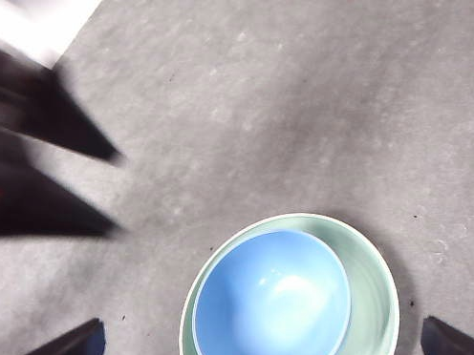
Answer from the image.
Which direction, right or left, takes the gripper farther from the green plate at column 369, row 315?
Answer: left
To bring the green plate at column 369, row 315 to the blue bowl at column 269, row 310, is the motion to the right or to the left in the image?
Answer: left
